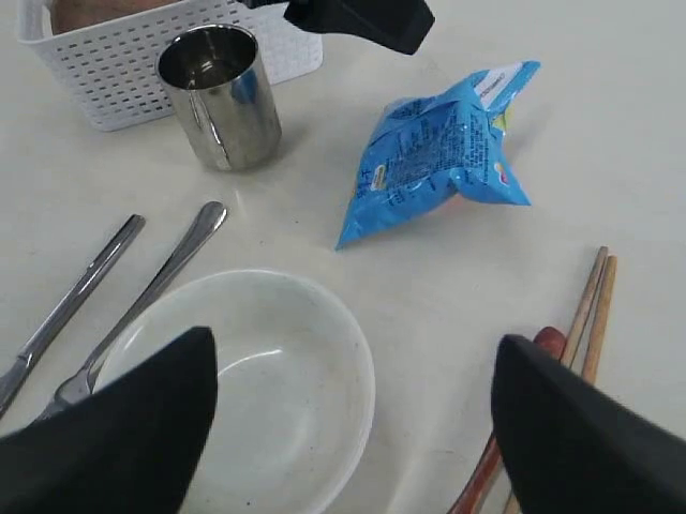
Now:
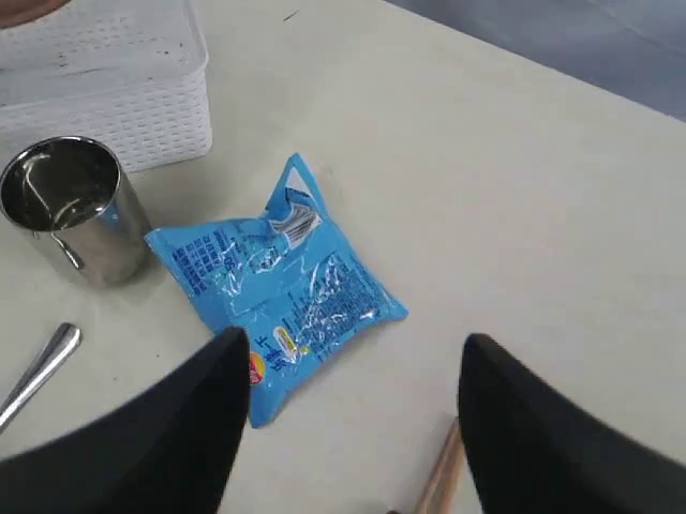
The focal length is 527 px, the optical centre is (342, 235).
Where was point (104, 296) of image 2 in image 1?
[242, 180]
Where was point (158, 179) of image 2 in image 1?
[277, 90]
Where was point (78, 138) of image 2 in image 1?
[218, 23]
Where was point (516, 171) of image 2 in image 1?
[625, 43]
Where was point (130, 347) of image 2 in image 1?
[270, 217]
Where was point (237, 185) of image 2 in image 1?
[349, 87]
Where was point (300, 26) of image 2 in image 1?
out of view
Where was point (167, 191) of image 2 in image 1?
[287, 98]
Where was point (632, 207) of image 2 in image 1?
out of view
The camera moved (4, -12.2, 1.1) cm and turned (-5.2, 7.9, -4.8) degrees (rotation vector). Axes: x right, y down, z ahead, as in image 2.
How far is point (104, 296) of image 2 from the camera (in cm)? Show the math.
Same point in image 1: (242, 180)
Lens distortion: small
Corrected for the turn = (242, 180) rotated by (5.2, -7.9, 4.8) degrees = (169, 116)
Disparity in y = 116 - 296 = -180 px
Pixels from centre = 116 - 235 = -119 px
Depth = (focal length · move down - pixels from centre · move ahead) / disparity = (527 · (-12.2) - (-119) · 1.1) / (-180) = (-6429.4 - (-130.9)) / (-180) = -6298.5 / (-180) = 35.0 cm
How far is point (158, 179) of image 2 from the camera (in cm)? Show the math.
Same point in image 1: (277, 90)
Lens distortion: small
Corrected for the turn = (277, 90) rotated by (5.2, -7.9, 4.8) degrees = (214, 24)
Disparity in y = 24 - 179 = -155 px
Pixels from centre = 24 - 235 = -211 px
Depth = (focal length · move down - pixels from centre · move ahead) / disparity = (527 · (-12.2) - (-211) · 1.1) / (-155) = (-6429.4 - (-232.1)) / (-155) = -6197.3 / (-155) = 40.0 cm
